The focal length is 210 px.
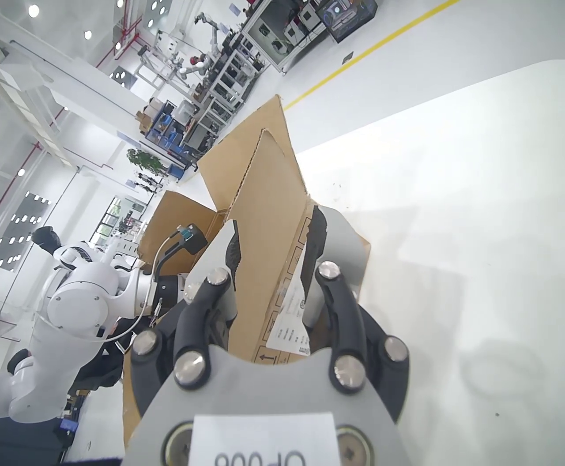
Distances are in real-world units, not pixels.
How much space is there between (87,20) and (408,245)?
26.403 feet

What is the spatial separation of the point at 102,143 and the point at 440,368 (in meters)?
8.656

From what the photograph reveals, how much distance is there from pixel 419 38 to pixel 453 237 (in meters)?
1.871

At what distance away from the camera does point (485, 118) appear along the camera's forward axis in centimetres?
28.2

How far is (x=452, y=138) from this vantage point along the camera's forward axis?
31.1 cm

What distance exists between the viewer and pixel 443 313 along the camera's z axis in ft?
0.765

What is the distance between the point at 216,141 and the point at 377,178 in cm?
531.3

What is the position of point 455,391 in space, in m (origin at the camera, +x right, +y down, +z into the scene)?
(0.181, 0.172, 0.193)

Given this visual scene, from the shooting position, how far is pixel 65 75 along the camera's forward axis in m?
4.495

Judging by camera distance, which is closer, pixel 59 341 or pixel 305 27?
pixel 59 341

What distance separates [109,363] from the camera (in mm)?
1689

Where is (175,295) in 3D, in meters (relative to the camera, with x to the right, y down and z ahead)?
(-0.174, 0.125, 0.355)

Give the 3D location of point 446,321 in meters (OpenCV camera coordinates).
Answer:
(0.192, 0.113, 0.227)

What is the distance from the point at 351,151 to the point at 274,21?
143.19 inches

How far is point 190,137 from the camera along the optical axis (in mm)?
5183

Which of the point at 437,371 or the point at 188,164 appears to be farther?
the point at 188,164

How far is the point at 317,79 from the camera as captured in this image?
235.4cm

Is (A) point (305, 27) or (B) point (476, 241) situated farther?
(A) point (305, 27)

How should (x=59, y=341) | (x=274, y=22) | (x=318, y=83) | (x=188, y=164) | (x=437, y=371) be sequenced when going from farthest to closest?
(x=188, y=164) → (x=274, y=22) → (x=318, y=83) → (x=59, y=341) → (x=437, y=371)

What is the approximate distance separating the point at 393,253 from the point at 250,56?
595.7 centimetres

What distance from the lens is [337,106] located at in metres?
1.810

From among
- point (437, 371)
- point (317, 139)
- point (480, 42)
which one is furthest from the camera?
point (317, 139)

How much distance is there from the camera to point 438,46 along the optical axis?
3.976ft
